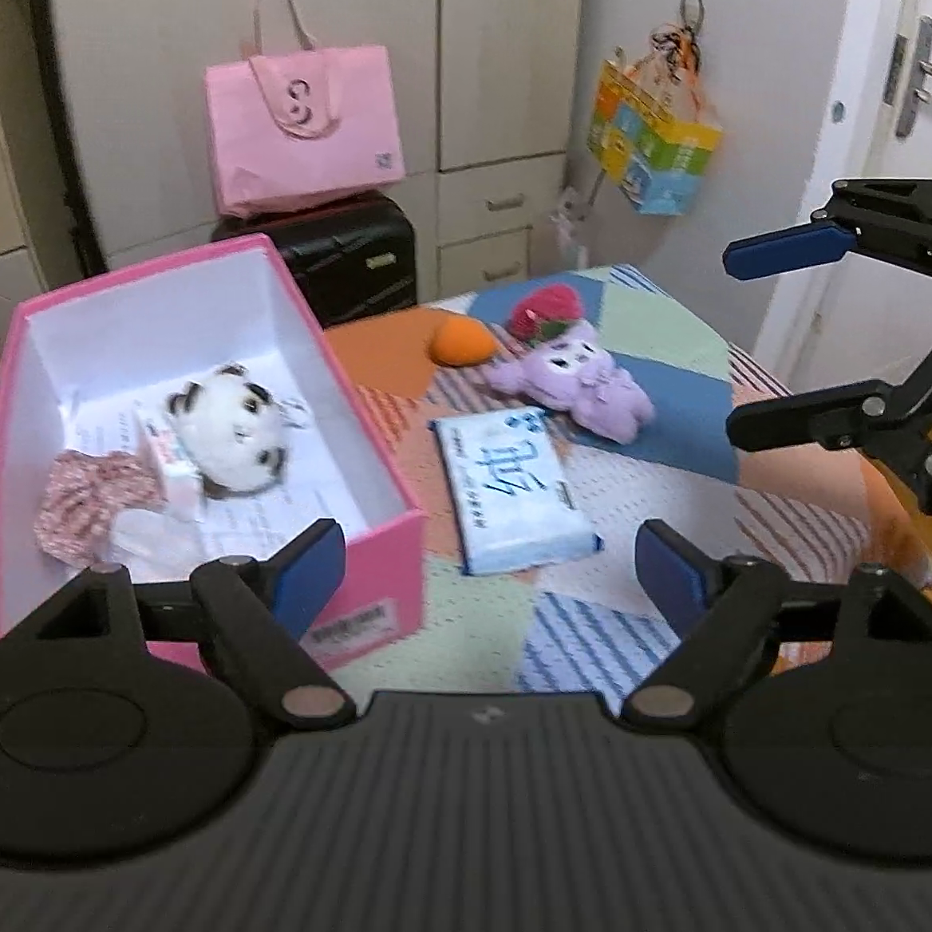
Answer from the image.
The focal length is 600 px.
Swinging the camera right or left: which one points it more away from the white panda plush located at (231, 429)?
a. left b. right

b

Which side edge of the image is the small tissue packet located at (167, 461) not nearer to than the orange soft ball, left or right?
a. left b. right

b

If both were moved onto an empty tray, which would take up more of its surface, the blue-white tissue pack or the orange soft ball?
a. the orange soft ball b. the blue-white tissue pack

b

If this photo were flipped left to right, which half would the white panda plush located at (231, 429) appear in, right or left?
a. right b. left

a

